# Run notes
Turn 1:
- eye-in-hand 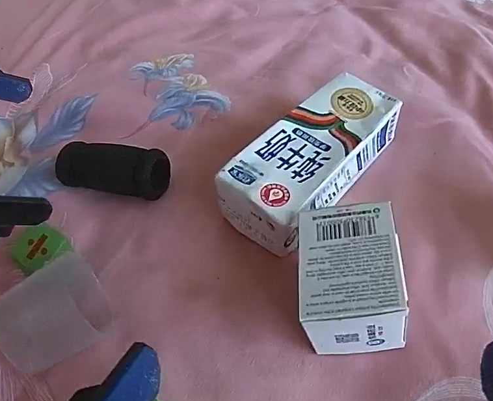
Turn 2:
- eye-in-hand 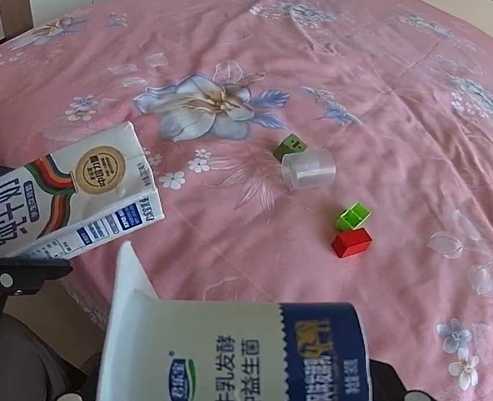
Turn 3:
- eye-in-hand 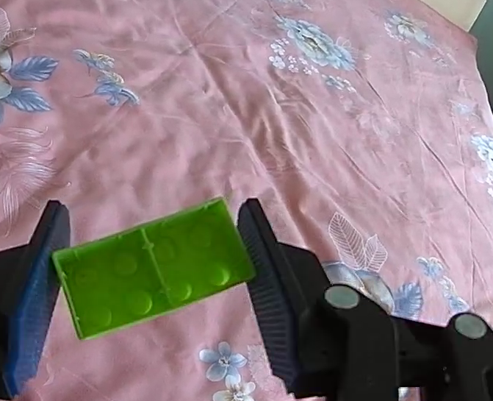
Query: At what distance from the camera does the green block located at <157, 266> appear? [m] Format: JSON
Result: {"result_m": 0.103}
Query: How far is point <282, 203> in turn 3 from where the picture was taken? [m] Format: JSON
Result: {"result_m": 0.630}
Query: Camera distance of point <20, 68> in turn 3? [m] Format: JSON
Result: {"result_m": 0.537}
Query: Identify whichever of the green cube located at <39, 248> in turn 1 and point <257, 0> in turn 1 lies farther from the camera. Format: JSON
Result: {"result": "point <257, 0> in turn 1"}
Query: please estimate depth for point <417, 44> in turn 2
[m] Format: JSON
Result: {"result_m": 1.042}
